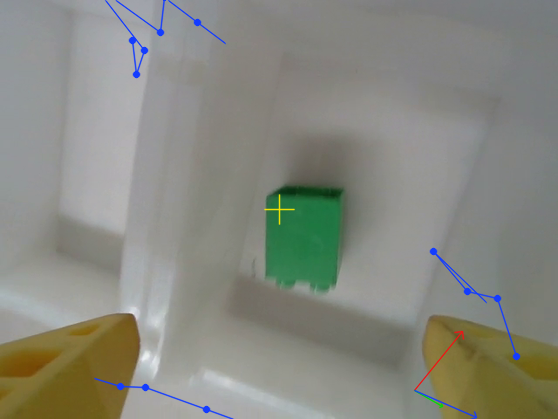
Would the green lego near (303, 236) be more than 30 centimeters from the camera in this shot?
Nope.
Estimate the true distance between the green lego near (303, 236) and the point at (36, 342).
I get 9.7 centimeters.
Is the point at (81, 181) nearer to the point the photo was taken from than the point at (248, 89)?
Nope.
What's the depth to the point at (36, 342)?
About 7.4 centimeters from the camera.
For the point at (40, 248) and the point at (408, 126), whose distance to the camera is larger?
The point at (40, 248) is the more distant one.
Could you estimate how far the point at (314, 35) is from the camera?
Looks like 13.0 centimeters.
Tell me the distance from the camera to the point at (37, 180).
Depth: 19.2 centimeters.
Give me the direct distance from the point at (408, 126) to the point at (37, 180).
Somewhere around 20.0 centimeters.
